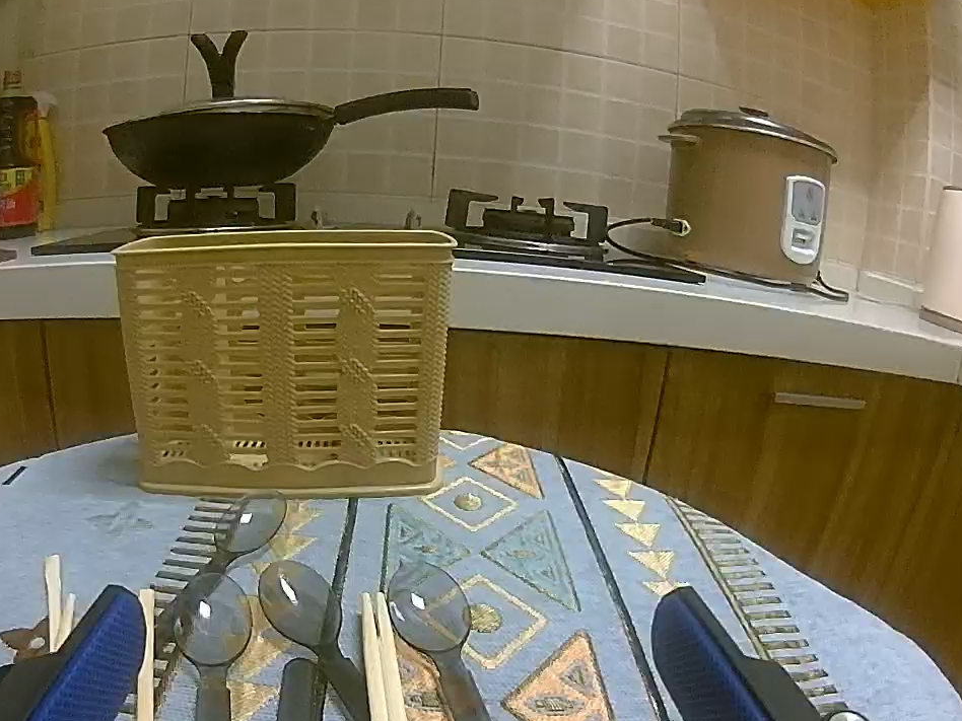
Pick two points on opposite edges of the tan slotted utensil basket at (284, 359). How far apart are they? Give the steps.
Actual size ≈ 17.8 cm
Edge pixels: (127, 363), (443, 363)
Size in pixels = 443 - 127 = 316 px
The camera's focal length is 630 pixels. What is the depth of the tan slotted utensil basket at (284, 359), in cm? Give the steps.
Distance from the camera = focal length * actual size / size in pixels = 630 * 17.8 / 316 = 35.5 cm
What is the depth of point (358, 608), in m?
0.268
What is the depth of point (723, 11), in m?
0.899
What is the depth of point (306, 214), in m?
1.039
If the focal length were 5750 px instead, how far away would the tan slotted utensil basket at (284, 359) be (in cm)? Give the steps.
Distance from the camera = focal length * actual size / size in pixels = 5750 * 17.8 / 316 = 323.9 cm
